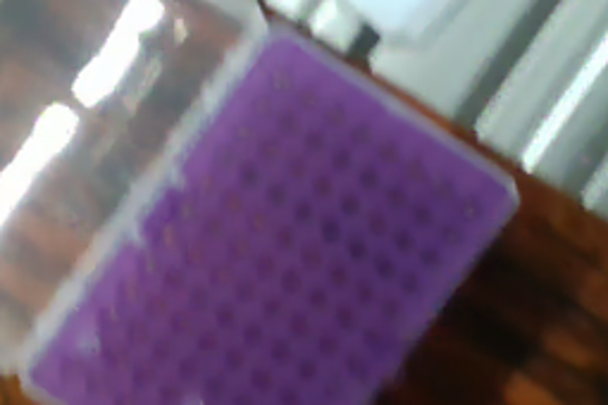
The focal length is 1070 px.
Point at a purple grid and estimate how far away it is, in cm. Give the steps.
Position in the image: (246, 320)
Endpoints: (155, 200), (395, 373)
Size in the image = √((395 - 155)² + (373 - 200)²) = 296 px
True size ≈ 7.9 cm
Depth = focal length · true size / size in the image = 1070 · 7.9 / 296 = 28.6 cm
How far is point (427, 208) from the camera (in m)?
0.29
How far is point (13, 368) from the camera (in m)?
0.33
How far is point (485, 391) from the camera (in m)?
0.33
